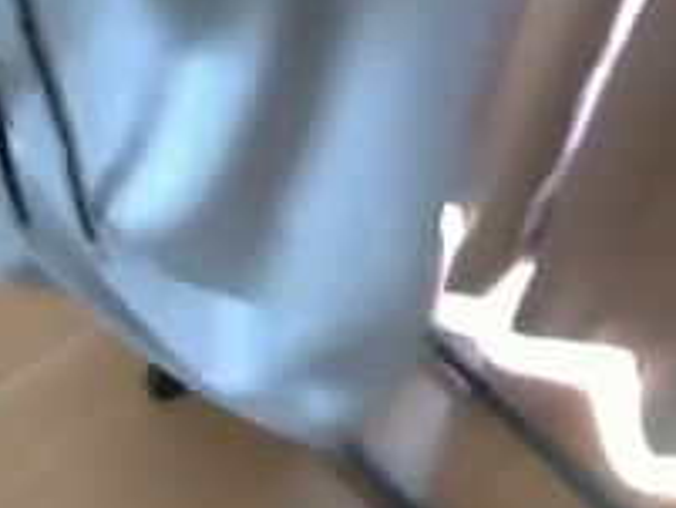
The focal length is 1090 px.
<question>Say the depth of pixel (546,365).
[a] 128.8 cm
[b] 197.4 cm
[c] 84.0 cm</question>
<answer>[a]</answer>
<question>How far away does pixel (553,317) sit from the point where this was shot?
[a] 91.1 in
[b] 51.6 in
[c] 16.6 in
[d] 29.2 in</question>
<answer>[b]</answer>
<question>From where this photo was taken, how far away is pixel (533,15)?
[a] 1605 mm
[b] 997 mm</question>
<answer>[b]</answer>
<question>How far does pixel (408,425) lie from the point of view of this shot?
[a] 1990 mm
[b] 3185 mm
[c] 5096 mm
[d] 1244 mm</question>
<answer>[d]</answer>
